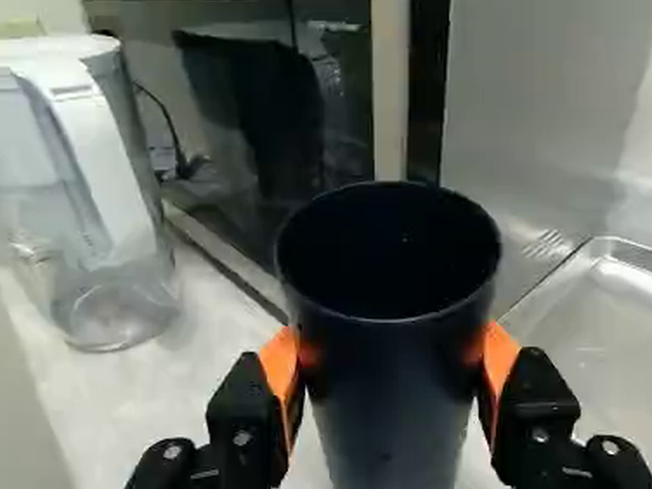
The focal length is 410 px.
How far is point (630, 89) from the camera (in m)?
0.417
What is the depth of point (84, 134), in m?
0.249
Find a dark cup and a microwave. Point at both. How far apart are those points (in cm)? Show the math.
Dark cup: pixel (389, 264), depth: about 19.2 cm
Microwave: pixel (389, 35), depth: about 18.4 cm
Difference across the image: about 10.2 cm
Depth difference = 19.2 - 18.4 = 0.8 cm
Straight-line distance = sqrt(difference across the image^2 + depth difference^2) = sqrt(10.2^2 + 0.8^2) = 10.2 cm
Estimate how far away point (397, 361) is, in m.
0.120
